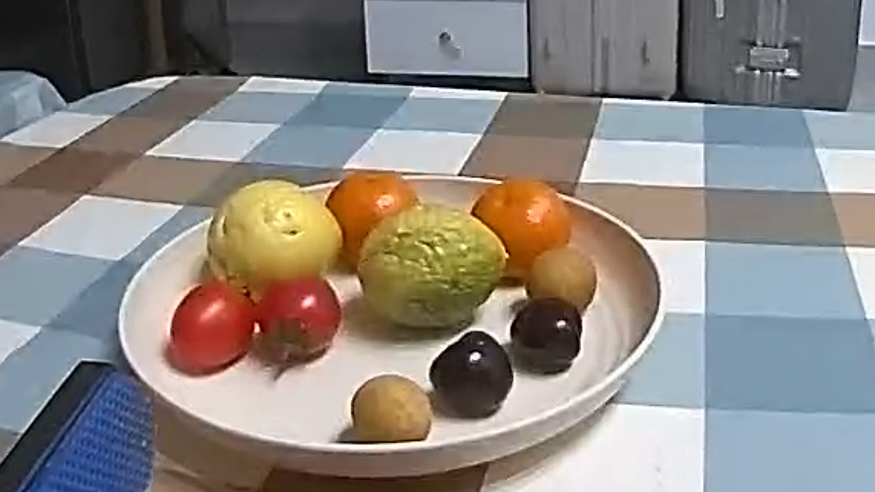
Supposing the image were spun a quarter turn four times, would the yellow citrus at column 275, row 229 lie to the left or right of the green bumpy fruit at column 432, row 264? Answer: Left.
Is the yellow citrus at column 275, row 229 the wrong answer to 'which is more to the right in this image, the yellow citrus at column 275, row 229 or the green bumpy fruit at column 432, row 264?' Answer: Yes.
